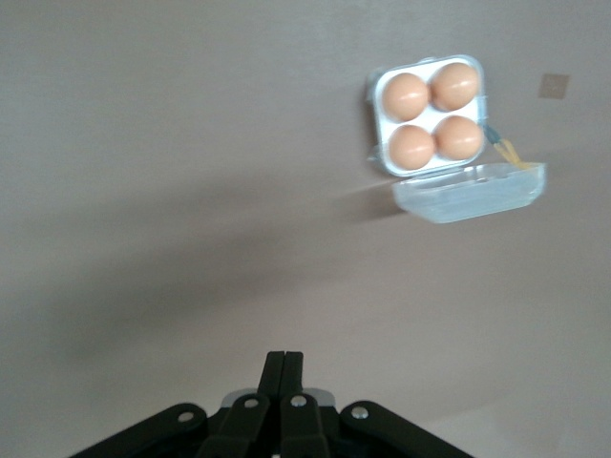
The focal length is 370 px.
Find the box and give the pixel.
=> <379, 129>
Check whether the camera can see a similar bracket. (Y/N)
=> N
